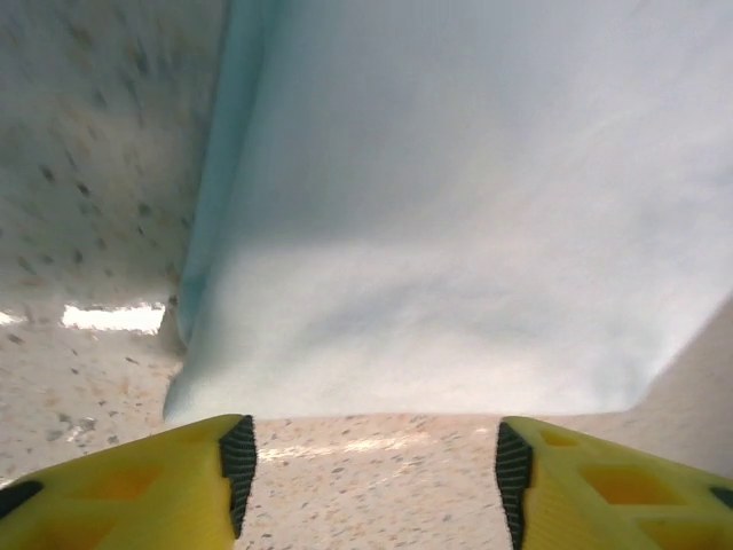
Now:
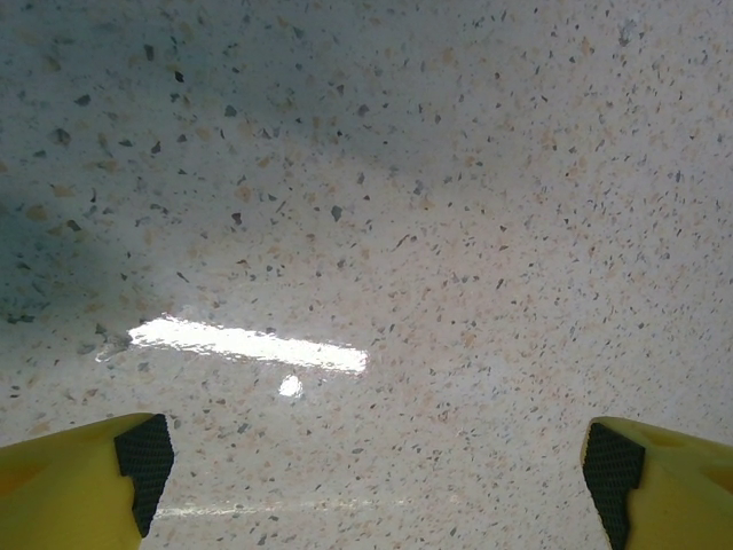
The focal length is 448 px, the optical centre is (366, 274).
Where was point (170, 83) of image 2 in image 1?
[75, 197]
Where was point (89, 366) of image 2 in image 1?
[61, 448]
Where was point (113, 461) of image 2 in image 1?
on the gripper
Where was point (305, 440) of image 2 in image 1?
[283, 471]
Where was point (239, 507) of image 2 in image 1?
hidden
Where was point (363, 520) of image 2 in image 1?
[355, 524]
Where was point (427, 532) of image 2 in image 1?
[422, 523]
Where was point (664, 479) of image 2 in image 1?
on the gripper
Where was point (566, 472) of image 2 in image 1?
hidden
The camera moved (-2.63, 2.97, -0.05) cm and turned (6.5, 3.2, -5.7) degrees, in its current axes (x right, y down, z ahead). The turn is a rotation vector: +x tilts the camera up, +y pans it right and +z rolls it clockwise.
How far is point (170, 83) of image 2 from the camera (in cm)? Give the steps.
Same point in image 1: (75, 197)
Lens distortion: small
With the camera's turn undone = (75, 197) rotated by (-6.5, -3.2, 5.7) degrees = (50, 216)
Parallax in y = 216 - 83 = 133 px
Pixels from centre = 216 - 274 = -58 px
Depth = (focal length * move down - pixels from centre * move ahead) / parallax = (448 * 2.97 - (-58) * (-0.05)) / 133 = (1330.56 - 2.9) / 133 = 1327.66 / 133 = 10.0 cm
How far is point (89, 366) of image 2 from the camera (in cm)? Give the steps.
Same point in image 1: (61, 448)
Lens distortion: small
With the camera's turn undone = (61, 448) rotated by (-6.5, -3.2, 5.7) degrees = (-14, 482)
Parallax in y = 482 - 366 = 116 px
Pixels from centre = 482 - 274 = 208 px
Depth = (focal length * move down - pixels from centre * move ahead) / parallax = (448 * 2.97 - 208 * (-0.05)) / 116 = (1330.56 - (-10.4)) / 116 = 1340.96 / 116 = 11.6 cm
